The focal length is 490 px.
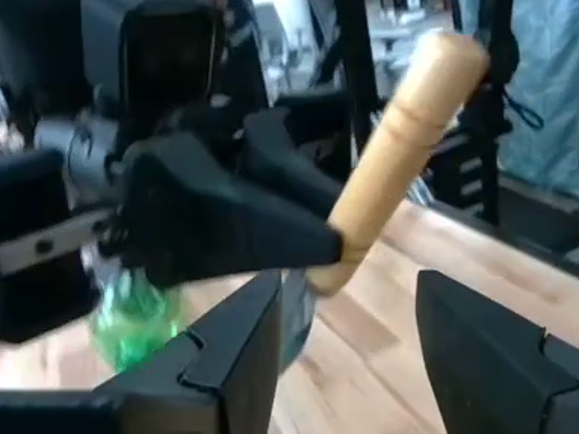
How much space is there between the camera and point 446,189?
82.6 centimetres

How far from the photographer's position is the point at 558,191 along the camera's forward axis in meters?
2.773

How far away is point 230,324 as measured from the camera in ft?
0.256

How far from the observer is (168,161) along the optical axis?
180mm

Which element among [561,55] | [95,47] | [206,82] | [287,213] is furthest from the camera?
[561,55]

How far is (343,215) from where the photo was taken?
15.1 cm

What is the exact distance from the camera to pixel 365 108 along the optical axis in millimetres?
714

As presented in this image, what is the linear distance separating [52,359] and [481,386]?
0.557 metres

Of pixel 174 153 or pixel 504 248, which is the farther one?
pixel 504 248

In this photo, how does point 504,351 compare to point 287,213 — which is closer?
point 504,351

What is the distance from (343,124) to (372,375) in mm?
238

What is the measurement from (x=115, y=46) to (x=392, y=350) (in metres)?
0.343

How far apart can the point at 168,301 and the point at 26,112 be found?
0.289 m

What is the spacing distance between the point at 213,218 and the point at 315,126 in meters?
0.105

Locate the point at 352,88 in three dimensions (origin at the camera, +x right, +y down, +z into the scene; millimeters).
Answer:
(91, -184, 696)

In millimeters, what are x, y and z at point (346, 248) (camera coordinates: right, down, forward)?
(18, 10, 153)

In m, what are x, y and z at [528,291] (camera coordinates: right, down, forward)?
(0.234, 0.073, 0.467)

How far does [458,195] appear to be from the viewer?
841mm

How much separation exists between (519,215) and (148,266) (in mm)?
2899

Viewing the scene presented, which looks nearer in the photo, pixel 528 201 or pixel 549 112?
pixel 549 112

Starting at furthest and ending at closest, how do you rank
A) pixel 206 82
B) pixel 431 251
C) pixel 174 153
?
pixel 431 251 → pixel 206 82 → pixel 174 153

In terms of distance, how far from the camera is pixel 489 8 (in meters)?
0.768

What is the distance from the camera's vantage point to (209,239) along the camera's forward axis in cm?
18.1
